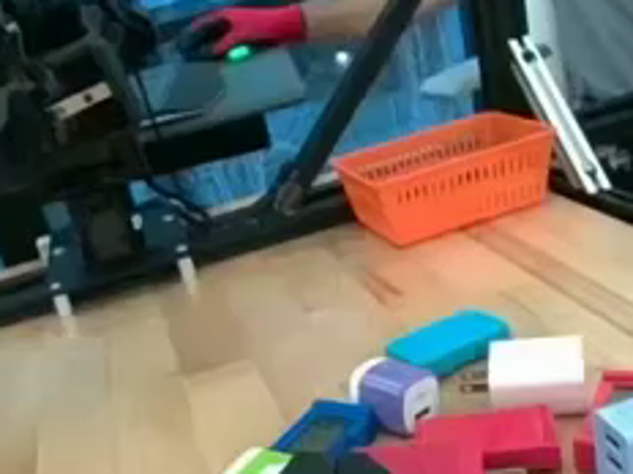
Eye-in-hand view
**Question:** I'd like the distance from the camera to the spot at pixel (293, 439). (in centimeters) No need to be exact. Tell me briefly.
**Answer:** From where the picture was taken, the spot at pixel (293, 439) is about 43cm away.

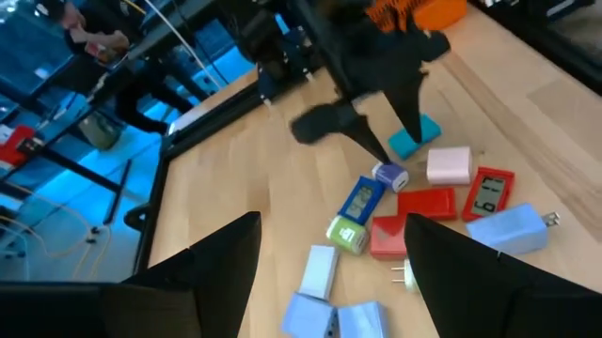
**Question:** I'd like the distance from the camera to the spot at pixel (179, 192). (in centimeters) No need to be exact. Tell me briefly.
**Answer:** From where the picture was taken, the spot at pixel (179, 192) is about 67cm away.

